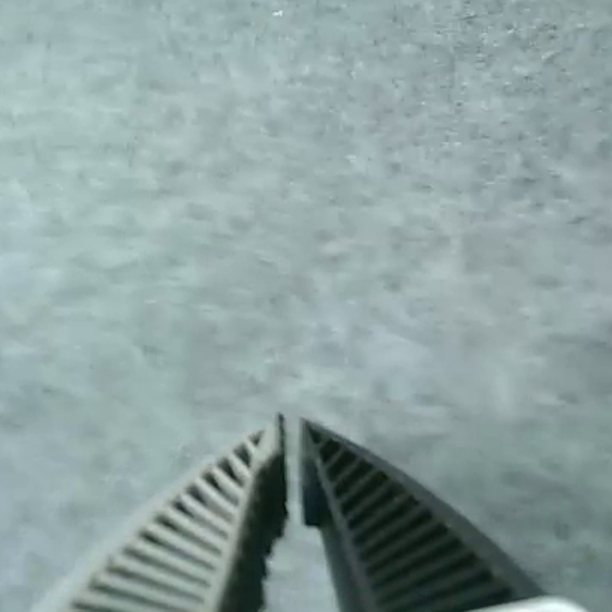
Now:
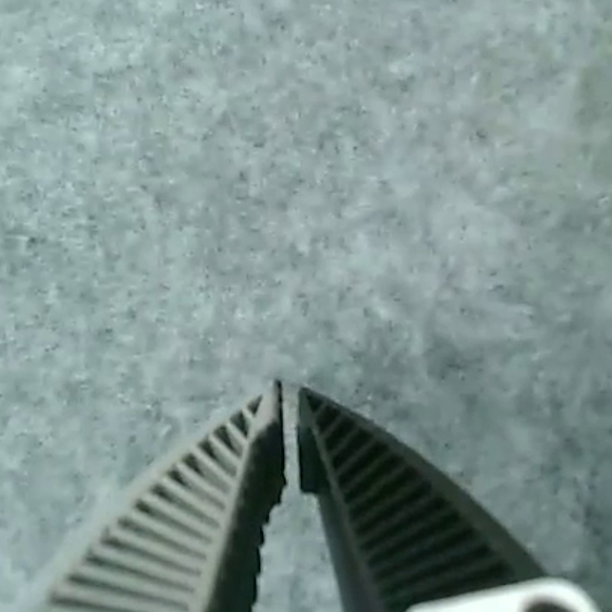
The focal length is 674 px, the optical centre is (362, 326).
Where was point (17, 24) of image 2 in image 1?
[57, 209]
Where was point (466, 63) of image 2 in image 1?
[394, 211]
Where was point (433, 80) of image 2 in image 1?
[370, 224]
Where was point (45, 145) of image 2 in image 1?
[70, 292]
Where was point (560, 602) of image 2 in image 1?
on the gripper
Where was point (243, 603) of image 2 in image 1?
on the gripper
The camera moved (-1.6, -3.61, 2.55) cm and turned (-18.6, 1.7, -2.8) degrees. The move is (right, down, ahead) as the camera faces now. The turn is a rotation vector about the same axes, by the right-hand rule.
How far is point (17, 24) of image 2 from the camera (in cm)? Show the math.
In image 1: (57, 209)
Lens distortion: small
Corrected for the turn = (57, 209) rotated by (18.6, -1.7, 2.8) degrees = (5, -62)
Parallax in y = -62 - 24 = -86 px
Pixels from centre = -62 - 326 = -388 px
Depth = (focal length × move down - pixels from centre × move ahead) / parallax = (674 × (-3.61) - (-388) × 2.55) / (-86) = (-2433.14 - (-989.4)) / (-86) = -1443.74 / (-86) = 16.8 cm
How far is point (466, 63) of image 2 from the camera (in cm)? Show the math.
In image 1: (394, 211)
Lens distortion: small
Corrected for the turn = (394, 211) rotated by (18.6, -1.7, 2.8) degrees = (388, -35)
Parallax in y = -35 - 63 = -98 px
Pixels from centre = -35 - 326 = -361 px
Depth = (focal length × move down - pixels from centre × move ahead) / parallax = (674 × (-3.61) - (-361) × 2.55) / (-98) = (-2433.14 - (-920.55)) / (-98) = -1512.59 / (-98) = 15.4 cm
